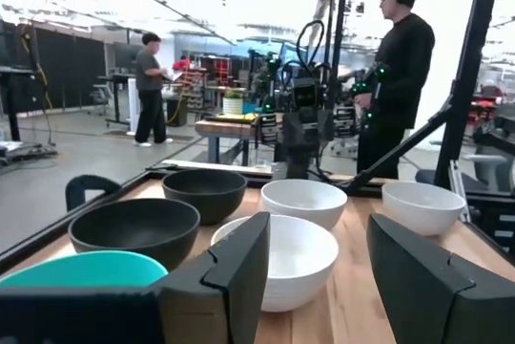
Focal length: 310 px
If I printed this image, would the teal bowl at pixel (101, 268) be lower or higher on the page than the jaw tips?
lower
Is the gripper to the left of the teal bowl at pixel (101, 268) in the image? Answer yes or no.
no
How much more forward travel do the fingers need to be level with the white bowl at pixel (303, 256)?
approximately 27 centimetres
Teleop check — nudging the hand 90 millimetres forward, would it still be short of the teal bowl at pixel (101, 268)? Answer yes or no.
yes
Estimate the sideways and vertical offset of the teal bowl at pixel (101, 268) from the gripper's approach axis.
21 centimetres to the left, 14 centimetres down
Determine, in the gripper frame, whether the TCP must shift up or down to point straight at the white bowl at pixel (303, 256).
down
